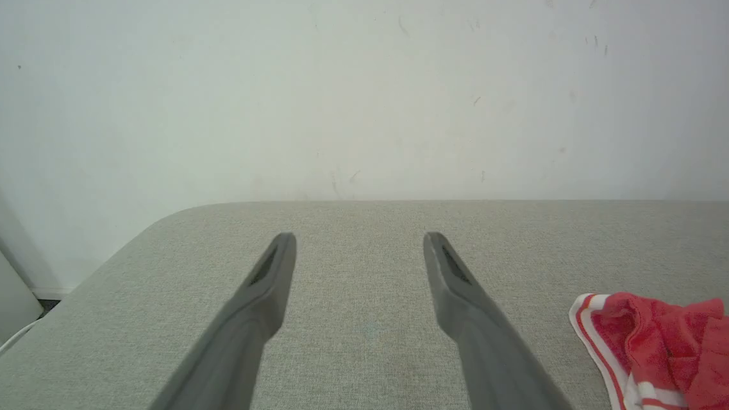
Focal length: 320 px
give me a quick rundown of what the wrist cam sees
Two grey gripper fingers reach in from the bottom over a flat grey-beige surface, with a scuffed white wall behind it. A crumpled red cloth with white striped trim sits at the lower right, partly cut off by the frame. The surface between the fingers is empty.
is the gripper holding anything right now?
No, there's nothing between the fingers.
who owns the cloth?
Can't tell from a photo.
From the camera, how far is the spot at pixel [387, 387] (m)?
0.205m
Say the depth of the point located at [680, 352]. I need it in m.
0.188m
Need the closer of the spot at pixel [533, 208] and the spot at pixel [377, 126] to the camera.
The spot at pixel [533, 208]
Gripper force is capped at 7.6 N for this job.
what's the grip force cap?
7.6 N
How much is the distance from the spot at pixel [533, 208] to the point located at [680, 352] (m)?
0.202m
